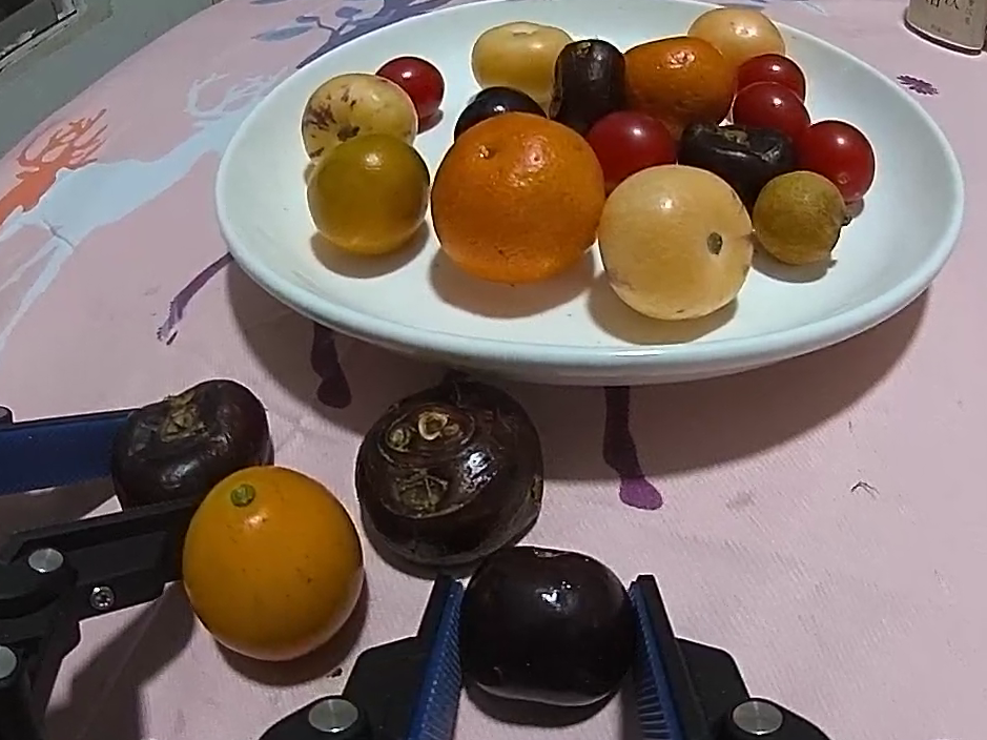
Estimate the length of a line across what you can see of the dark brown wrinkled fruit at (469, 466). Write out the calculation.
Actual size ≈ 4.0 cm
Opposite edges: (365, 512), (538, 436)
Size in the image = √((538 − 365)² + (512 − 436)²) = 189 px
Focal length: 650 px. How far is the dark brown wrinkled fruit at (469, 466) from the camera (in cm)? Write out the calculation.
Depth = focal length × actual size ÷ size in the image = 650 × 4.0 ÷ 189 = 13.8 cm
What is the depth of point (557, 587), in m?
0.107
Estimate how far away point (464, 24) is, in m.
0.269
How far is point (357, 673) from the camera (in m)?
0.091
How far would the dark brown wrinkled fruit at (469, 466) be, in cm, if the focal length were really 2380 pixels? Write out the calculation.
Depth = focal length × actual size ÷ size in the image = 2380 × 4.0 ÷ 189 = 50.4 cm
